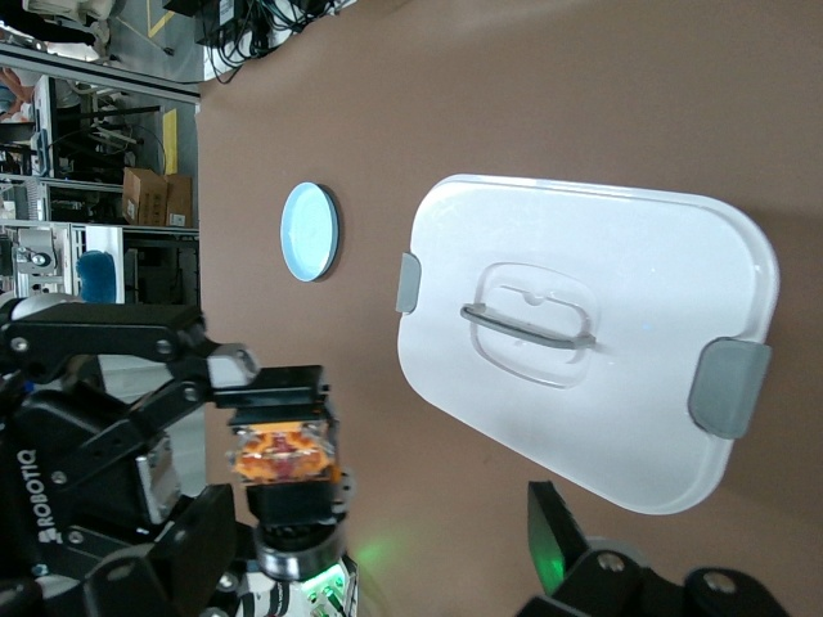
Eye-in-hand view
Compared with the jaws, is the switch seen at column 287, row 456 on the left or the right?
Left.
